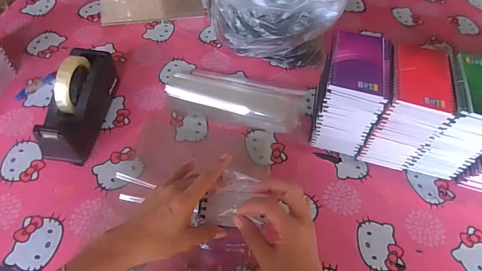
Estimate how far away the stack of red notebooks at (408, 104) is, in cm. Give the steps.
Edge pixels: (435, 49), (394, 169)
Real span ≈ 22.6 cm
Apparent span = √((435 − 394)² + (169 − 49)²) = 127 px
Focal length ≈ 340 px
Depth = focal length × real span ÷ apparent span = 340 × 22.6 ÷ 127 = 60.5 cm
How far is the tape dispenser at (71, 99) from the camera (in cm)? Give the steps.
Edge pixels: (100, 51), (54, 160)
Real span ≈ 22.0 cm
Apparent span = √((100 − 54)² + (160 − 51)²) = 118 px
Depth = focal length × real span ÷ apparent span = 340 × 22.0 ÷ 118 = 63.4 cm
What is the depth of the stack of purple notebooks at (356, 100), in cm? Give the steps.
Edge pixels: (368, 34), (339, 153)
Real span ≈ 22.2 cm
Apparent span = √((368 − 339)² + (153 − 34)²) = 122 px
Depth = focal length × real span ÷ apparent span = 340 × 22.2 ÷ 122 = 61.9 cm
